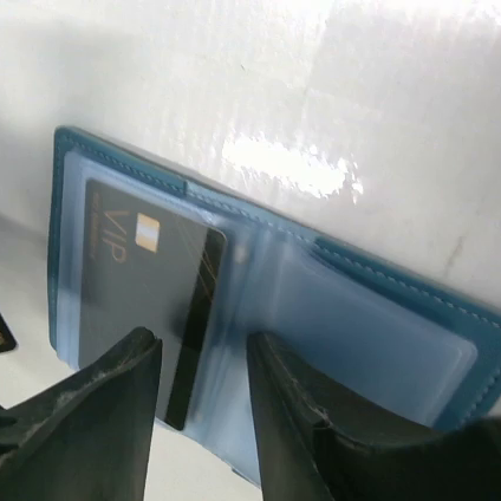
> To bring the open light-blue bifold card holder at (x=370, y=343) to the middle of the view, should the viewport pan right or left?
Right
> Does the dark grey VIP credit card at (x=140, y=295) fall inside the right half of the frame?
No
